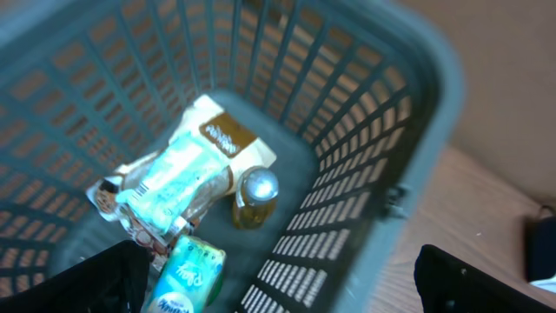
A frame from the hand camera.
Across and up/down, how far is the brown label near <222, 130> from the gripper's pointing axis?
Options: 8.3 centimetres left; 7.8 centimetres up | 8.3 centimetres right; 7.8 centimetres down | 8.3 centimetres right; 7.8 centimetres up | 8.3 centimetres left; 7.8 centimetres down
8.3 centimetres left; 7.8 centimetres down
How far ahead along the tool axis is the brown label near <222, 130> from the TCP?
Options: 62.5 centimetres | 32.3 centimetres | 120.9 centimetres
32.3 centimetres
